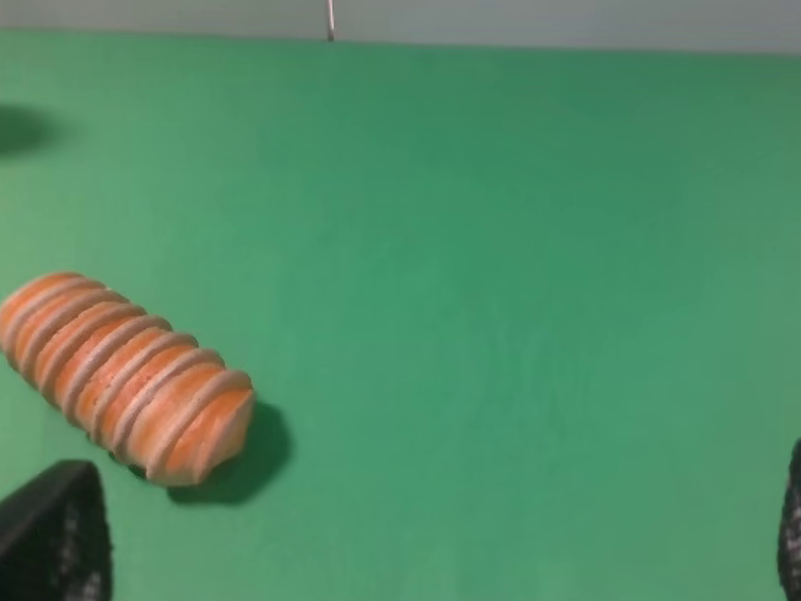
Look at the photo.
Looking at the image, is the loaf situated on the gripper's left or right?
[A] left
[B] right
[A]
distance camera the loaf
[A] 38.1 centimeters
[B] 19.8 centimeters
[A]
